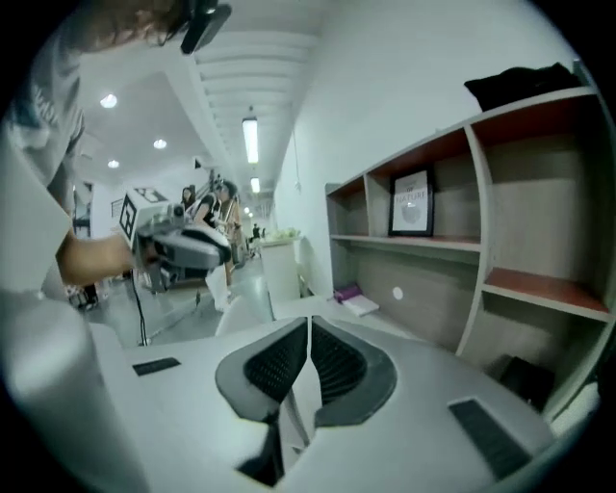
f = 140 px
| depth diff the spot at pixel (236,305) - the spot at pixel (179,235) | 0.268 m. |
| shallower of the spot at pixel (404,304) and the spot at pixel (436,232) | The spot at pixel (436,232). |
| closer: the spot at pixel (298,195) or the spot at pixel (267,160) | The spot at pixel (298,195). |
| the spot at pixel (436,266) range from camera | 0.344 m. |
